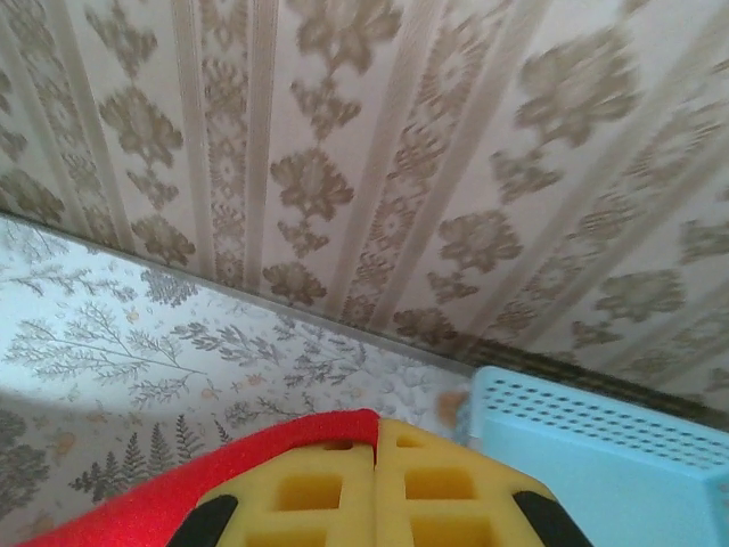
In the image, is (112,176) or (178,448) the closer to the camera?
(178,448)

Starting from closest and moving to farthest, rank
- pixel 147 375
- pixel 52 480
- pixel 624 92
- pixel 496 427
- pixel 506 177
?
pixel 624 92 → pixel 506 177 → pixel 52 480 → pixel 147 375 → pixel 496 427

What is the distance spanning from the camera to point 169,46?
29.0 cm

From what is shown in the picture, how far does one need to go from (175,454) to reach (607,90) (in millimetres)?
402

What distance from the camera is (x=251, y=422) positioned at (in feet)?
1.28

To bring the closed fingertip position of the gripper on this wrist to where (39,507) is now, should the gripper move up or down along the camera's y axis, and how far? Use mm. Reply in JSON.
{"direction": "down", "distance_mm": 135}

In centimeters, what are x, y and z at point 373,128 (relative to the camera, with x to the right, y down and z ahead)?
(0.4, -9.8, 30.1)

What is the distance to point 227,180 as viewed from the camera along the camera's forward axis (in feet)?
1.22

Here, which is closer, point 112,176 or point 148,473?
point 148,473

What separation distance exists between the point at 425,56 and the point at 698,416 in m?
0.48

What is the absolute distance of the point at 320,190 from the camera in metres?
0.35

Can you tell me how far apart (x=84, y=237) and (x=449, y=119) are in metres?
0.42

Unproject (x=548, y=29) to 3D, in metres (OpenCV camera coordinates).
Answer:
(0.095, -0.129, 0.232)

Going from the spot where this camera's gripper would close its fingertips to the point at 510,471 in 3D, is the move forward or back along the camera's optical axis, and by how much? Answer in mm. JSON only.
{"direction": "back", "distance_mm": 24}

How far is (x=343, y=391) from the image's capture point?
42.6cm

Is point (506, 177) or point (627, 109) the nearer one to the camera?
point (627, 109)

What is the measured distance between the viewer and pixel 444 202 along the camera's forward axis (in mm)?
335

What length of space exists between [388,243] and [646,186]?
0.629ft

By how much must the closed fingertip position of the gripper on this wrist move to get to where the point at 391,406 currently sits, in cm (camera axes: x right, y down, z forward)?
(2.1, 9.2, 33.4)

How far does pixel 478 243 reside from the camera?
0.36m

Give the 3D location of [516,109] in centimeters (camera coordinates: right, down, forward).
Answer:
(9.0, -9.9, 26.9)

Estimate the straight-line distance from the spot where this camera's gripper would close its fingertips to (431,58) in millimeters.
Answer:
233

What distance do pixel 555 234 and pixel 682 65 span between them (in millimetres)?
133

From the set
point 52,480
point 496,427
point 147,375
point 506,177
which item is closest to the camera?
point 506,177

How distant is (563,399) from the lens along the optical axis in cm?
39.0

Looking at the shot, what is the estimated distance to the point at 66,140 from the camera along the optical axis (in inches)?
14.89

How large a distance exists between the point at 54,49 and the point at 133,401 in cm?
27.7
